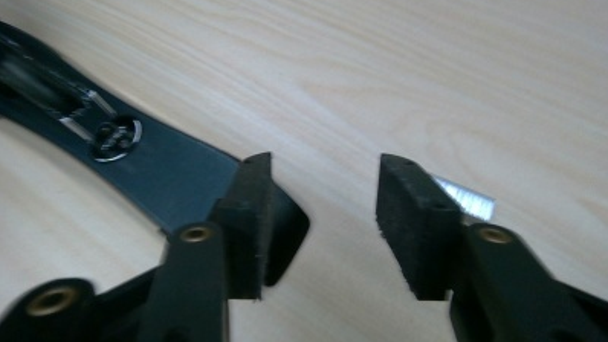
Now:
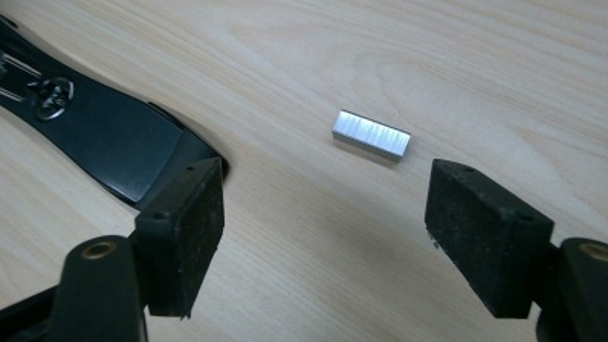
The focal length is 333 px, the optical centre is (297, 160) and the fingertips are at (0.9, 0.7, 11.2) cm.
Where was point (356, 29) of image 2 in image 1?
[425, 98]
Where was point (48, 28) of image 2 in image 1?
[100, 64]
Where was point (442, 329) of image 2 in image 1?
out of view
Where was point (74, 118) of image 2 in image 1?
[138, 162]
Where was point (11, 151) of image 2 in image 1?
[44, 192]
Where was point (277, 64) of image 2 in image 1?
[351, 123]
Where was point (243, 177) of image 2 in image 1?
[323, 235]
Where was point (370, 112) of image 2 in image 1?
[446, 177]
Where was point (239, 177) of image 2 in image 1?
[319, 234]
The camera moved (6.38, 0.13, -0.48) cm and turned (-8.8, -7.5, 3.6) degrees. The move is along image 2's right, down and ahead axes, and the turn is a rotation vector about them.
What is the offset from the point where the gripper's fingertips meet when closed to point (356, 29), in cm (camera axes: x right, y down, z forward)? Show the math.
Match in image 1: (425, 98)
Lens distortion: small
Without the rotation = (425, 98) rotated by (8.8, 7.5, -3.6) degrees = (479, 27)
Shift in x = 479 - 356 = 123 px
Pixels from centre = 479 - 297 = 182 px
Depth = (focal length · move right - pixels from centre · move ahead) / shift = (333 · 6.38 - 182 · (-0.48)) / 123 = (2124.54 - (-87.36)) / 123 = 2211.9 / 123 = 18.0 cm
Right of the camera = (x - centre x) · depth / focal length = (356 - 297) · 18.0 / 333 = 3.2 cm
Down from the camera = (y - centre y) · depth / focal length = (29 - 160) · 18.0 / 333 = -7.1 cm
From the fingertips = (right, down, depth) - fingertips = (3.2, -7.1, 18.0) - (0.9, 0.7, 11.2) = (2.3, -7.8, 6.8) cm
Between the fingers? no
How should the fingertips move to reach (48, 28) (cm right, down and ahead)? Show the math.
Match in image 1: (100, 64)
Lens distortion: small
Without the rotation = (100, 64) rotated by (8.8, 7.5, -3.6) degrees = (139, 26)
Shift in x = 139 - 48 = 91 px
Pixels from centre = 139 - 297 = -158 px
Depth = (focal length · move right - pixels from centre · move ahead) / shift = (333 · 6.38 - (-158) · (-0.48)) / 91 = (2124.54 - 75.84) / 91 = 2048.7 / 91 = 22.5 cm
Right of the camera ≈ -17.0 cm
Down from the camera ≈ -9.0 cm
From the fingertips = (right, down, depth) - fingertips = (-17.0, -9.0, 22.5) - (0.9, 0.7, 11.2) = (-17.9, -9.7, 11.3) cm
Between the fingers? no
